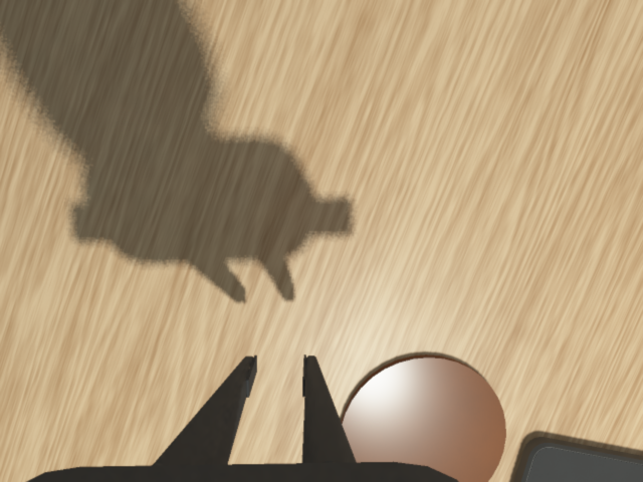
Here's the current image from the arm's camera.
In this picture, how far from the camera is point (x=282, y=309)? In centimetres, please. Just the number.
19.0
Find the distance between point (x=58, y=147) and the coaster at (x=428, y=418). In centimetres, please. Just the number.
23.7
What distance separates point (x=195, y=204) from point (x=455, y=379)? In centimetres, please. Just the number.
16.8
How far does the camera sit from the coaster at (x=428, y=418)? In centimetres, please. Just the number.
19.8
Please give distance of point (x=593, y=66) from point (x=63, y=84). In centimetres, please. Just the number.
26.6
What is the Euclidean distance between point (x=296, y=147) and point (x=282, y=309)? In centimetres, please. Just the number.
8.5
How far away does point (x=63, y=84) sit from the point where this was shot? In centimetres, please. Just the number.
17.1
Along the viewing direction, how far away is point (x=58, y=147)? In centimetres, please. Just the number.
17.4
